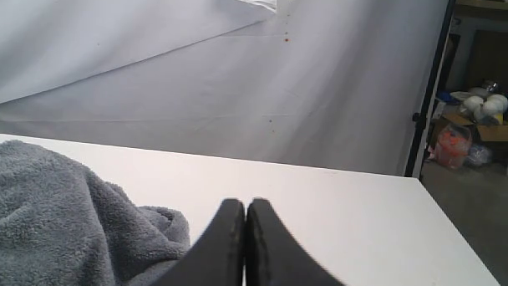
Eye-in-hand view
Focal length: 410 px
Does the towel @ (48, 227) sit on the left-hand side of the gripper in this picture?
yes

From the fingertips, how far forward (along the gripper axis) is the towel @ (48, 227)? Tell me briefly.
Depth-wise, along the approach, the towel @ (48, 227) lies in front of the fingers by 0.183m.

